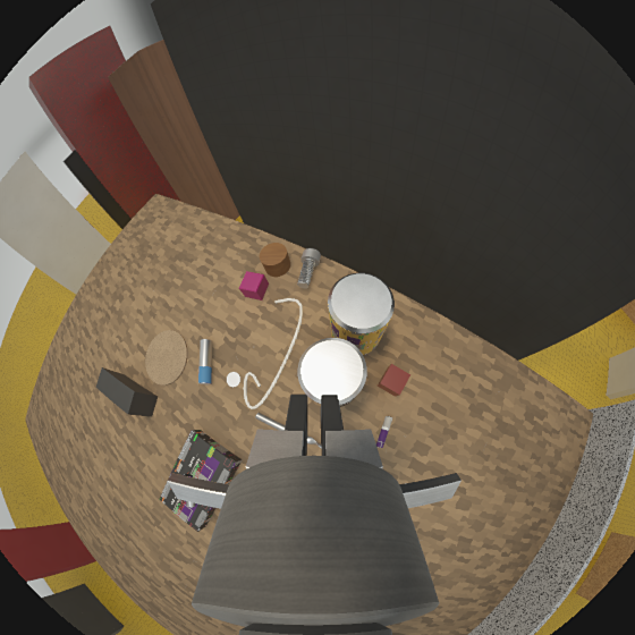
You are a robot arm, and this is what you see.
### Which vertical way does the arm shift, in its camera's picture, to aim straight at the battery at pixel (384, 431)?
Nudge it down.

### Which way should the end effector shift to line up with the battery at pixel (384, 431), left or right?
Right, that's it.

### If the end effector should aim straight at the surface at (544, 450), what in-plane move is needed?
39 centimeters to the right and 19 centimeters down, roughly.

### Distance of the can at pixel (332, 370) from the gripper fingertips?
Close to 8 centimeters.

### how do i move the hand so it points straight at the can at pixel (360, 310), left/right and up/down
Approximately 5 centimeters to the right and 4 centimeters up.

### The coin at pixel (233, 379) sideways from the fingers: how far?
Should be 12 centimeters to the left.

